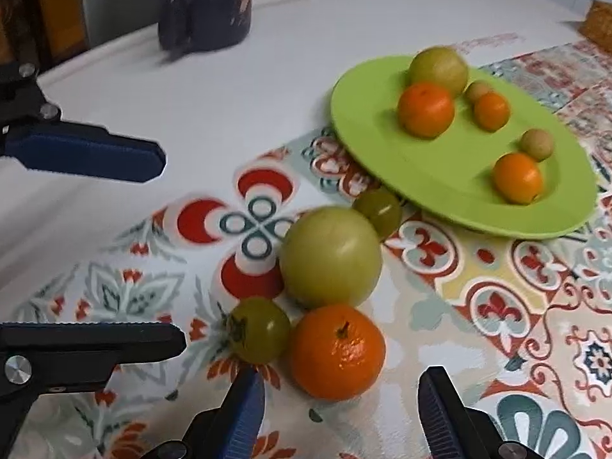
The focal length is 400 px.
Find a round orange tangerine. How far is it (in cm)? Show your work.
Pixel: (337, 352)
Edge pixels: (289, 342), (384, 363)
Size in pixels = √((384 - 289)² + (363 - 342)²) = 97 px
Actual size ≈ 3.9 cm
Distance = focal length × actual size / size in pixels = 400 × 3.9 / 97 = 16.1 cm
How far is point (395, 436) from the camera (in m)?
0.16
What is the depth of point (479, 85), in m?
0.30
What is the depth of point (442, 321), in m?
0.20
